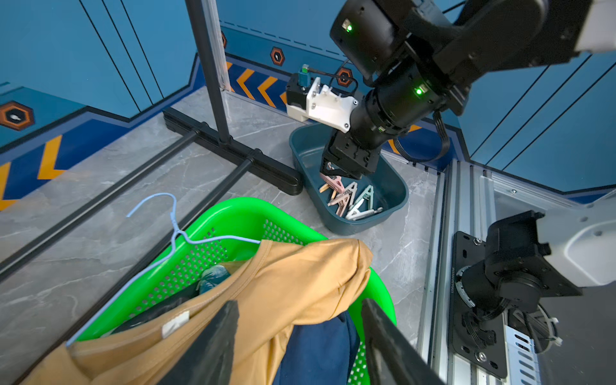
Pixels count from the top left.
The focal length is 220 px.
Increasing the gripper's distance from the dark navy t-shirt @ (x=316, y=347) requires a lateral move to the left.
In image terms, the vertical direction the soft mustard-yellow t-shirt @ (x=300, y=273) must move to reach the dark navy t-shirt @ (x=316, y=347) is down.
